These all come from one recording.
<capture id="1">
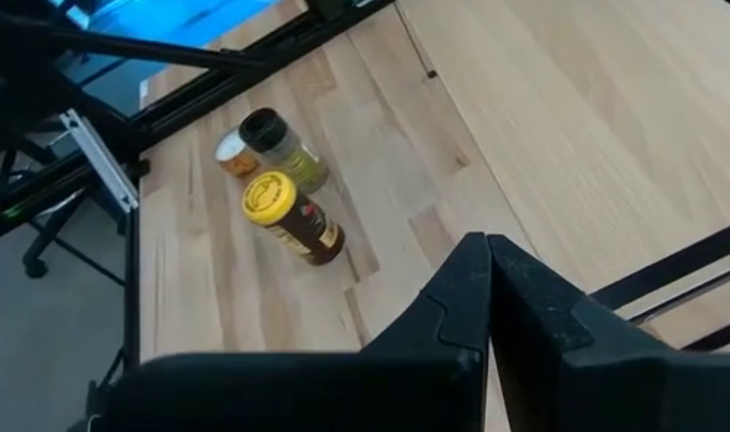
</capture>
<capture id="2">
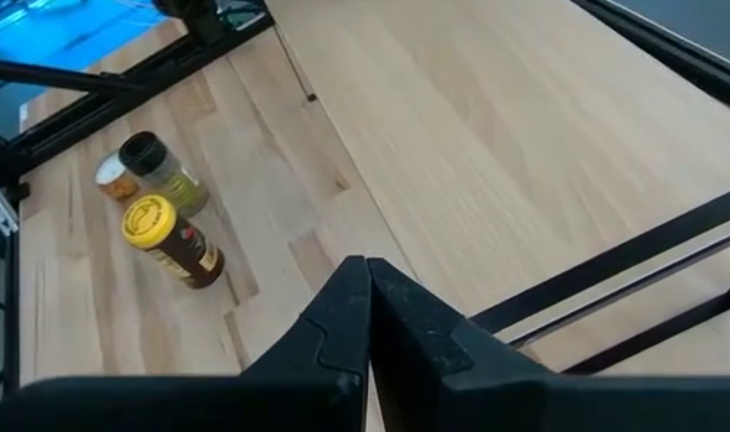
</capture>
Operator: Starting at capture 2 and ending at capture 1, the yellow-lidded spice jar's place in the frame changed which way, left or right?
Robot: Right.
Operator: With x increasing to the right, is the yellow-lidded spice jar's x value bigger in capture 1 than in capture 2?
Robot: Yes.
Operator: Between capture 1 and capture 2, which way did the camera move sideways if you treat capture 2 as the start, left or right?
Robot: Left.
